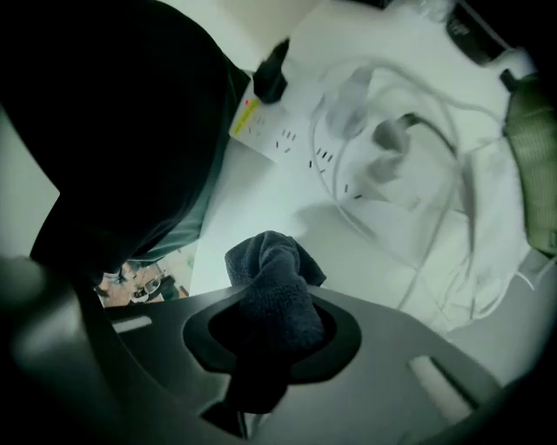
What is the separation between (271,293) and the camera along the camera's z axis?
7.1 centimetres

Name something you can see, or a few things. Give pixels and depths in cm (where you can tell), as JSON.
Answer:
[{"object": "dark grey cloth", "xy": [276, 282], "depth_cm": 7.6}, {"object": "power strip", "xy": [287, 130]}]

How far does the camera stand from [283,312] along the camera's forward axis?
0.200 ft

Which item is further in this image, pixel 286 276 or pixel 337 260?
pixel 337 260

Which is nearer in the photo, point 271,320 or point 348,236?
point 271,320

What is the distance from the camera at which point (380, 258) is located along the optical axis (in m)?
0.160

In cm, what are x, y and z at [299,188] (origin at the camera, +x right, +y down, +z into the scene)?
(3.1, -4.6, 18.9)

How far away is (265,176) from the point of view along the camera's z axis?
8.10 inches

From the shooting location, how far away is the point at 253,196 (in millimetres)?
221

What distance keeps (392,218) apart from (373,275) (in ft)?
0.295

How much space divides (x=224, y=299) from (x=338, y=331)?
68 millimetres

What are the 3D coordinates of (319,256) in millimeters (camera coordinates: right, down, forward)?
(65, 58, 196)

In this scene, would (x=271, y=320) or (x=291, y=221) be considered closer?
(x=271, y=320)

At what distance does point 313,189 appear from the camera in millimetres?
182

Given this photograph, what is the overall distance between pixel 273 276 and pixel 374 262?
0.170 m

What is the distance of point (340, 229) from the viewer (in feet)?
0.583

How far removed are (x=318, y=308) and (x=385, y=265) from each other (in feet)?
0.544

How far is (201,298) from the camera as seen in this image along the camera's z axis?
70 millimetres
